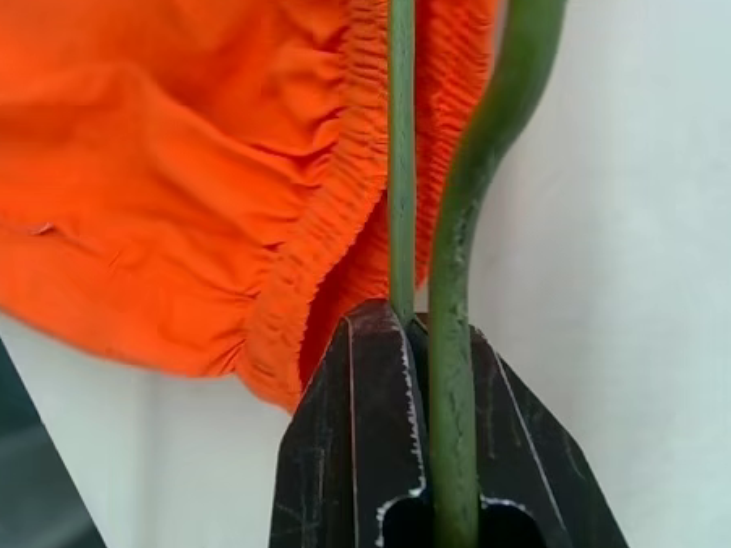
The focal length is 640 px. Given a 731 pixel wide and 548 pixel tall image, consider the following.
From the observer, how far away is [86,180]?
18.9 cm

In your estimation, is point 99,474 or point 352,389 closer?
point 352,389

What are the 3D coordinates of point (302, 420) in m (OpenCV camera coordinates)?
(-0.007, 0.016, 0.069)

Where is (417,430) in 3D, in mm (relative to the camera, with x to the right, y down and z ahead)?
(5, 15, 63)

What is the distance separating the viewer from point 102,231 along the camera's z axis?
0.611ft

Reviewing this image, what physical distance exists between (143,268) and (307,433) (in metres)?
0.131

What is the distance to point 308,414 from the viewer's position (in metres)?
0.070

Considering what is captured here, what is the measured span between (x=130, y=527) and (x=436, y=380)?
0.189 meters

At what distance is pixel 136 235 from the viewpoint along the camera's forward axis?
0.184 m

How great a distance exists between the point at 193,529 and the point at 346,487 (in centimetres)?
18.4

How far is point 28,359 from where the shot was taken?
8.12 inches

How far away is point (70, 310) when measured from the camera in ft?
0.608

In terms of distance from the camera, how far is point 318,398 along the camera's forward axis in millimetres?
71

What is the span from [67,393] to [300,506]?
0.175m

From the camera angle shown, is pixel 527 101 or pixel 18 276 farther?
pixel 18 276

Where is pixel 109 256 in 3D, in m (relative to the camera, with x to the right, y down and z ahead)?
(-0.074, -0.005, 0.185)

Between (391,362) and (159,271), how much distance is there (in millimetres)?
127

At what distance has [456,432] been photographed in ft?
0.202

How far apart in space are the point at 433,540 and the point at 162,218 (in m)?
0.146

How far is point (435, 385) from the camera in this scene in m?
0.066

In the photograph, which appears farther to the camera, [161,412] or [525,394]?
[161,412]
